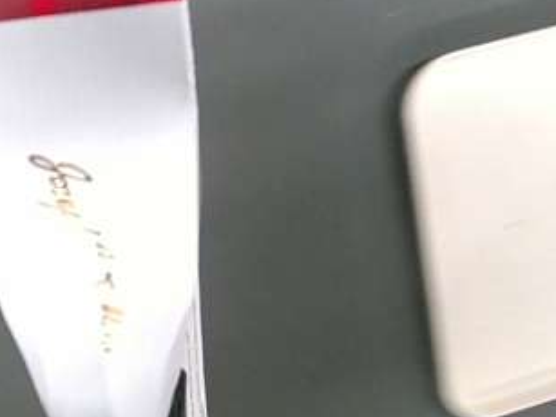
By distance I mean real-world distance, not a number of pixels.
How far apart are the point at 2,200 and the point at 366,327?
14.14 inches

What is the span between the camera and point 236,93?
0.38 meters

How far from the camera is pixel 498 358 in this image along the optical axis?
472 mm

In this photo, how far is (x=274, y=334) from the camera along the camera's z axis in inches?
16.64

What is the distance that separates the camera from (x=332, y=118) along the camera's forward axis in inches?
15.63

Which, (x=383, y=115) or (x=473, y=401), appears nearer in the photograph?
(x=383, y=115)

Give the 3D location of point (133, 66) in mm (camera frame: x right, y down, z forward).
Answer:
(-22, -21, 102)

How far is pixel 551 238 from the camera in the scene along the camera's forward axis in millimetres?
460

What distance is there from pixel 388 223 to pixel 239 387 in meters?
0.13

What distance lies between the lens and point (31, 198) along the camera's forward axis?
0.10m

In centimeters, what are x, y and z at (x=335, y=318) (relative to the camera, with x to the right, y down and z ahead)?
(3.3, 6.5, 43.3)

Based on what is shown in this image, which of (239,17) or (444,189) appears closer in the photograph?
(239,17)

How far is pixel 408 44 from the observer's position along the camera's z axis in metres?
0.40

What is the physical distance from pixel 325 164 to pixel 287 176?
0.02 m

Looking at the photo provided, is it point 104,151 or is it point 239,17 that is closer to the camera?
point 104,151

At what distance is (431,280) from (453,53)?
0.444ft

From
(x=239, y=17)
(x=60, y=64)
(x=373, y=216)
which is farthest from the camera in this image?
(x=373, y=216)

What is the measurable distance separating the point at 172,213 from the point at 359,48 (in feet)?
0.99

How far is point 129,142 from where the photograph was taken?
0.10m

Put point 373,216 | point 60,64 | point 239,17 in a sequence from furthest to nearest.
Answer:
point 373,216
point 239,17
point 60,64

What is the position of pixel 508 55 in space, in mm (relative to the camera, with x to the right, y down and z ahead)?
(128, -87, 415)

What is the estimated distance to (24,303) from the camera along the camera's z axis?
10.5 cm

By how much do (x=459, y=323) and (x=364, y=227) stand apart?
92 mm
